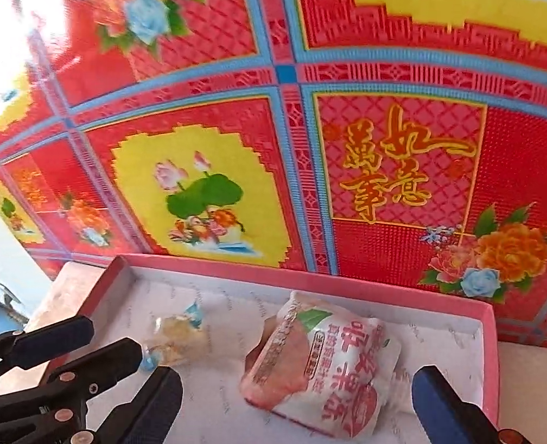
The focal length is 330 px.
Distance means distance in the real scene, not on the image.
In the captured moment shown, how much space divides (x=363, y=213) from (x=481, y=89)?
82mm

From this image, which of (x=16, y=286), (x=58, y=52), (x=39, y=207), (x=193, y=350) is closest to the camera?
(x=58, y=52)

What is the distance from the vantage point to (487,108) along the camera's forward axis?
0.10m

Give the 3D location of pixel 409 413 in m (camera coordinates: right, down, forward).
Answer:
(0.075, 0.104, 0.150)

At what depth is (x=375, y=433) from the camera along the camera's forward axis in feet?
0.48

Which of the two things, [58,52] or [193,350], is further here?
[193,350]

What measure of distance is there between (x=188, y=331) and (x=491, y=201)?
0.614 feet

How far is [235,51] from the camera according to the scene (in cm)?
12.2

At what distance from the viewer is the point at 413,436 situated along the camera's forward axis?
139 millimetres

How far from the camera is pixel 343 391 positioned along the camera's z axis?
0.14m

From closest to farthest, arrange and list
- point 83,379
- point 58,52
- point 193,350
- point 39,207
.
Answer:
point 83,379 < point 58,52 < point 193,350 < point 39,207

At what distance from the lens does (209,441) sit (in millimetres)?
163

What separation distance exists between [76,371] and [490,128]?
194mm

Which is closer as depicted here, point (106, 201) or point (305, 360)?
point (305, 360)

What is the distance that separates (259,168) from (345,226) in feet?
0.17

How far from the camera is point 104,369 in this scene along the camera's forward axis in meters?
0.13

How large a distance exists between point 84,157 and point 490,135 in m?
0.23

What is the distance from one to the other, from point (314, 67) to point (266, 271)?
0.441 feet

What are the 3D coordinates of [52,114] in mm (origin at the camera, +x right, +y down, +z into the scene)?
(-147, -78, 179)

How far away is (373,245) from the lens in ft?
0.55

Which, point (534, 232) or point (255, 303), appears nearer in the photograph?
point (534, 232)

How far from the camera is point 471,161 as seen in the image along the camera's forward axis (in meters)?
0.12

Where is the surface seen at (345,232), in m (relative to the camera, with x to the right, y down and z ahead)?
(0.037, 0.005, 0.169)
